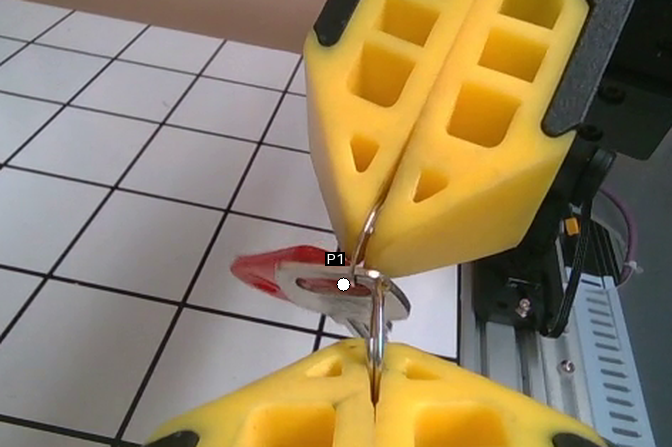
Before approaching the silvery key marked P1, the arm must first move 0.005 meters left and 0.008 meters up.
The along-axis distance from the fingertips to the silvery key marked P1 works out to 0.012 meters.
